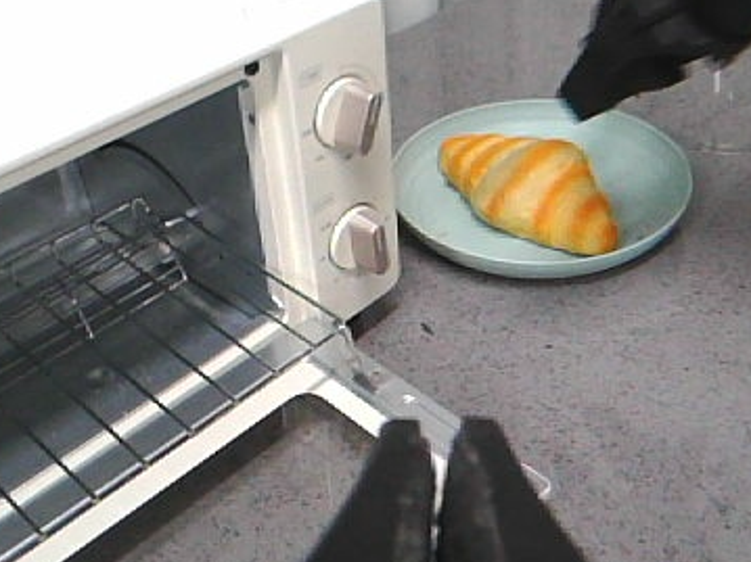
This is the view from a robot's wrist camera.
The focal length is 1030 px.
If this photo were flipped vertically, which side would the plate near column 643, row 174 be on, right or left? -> right
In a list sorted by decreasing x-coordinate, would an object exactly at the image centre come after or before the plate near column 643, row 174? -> after
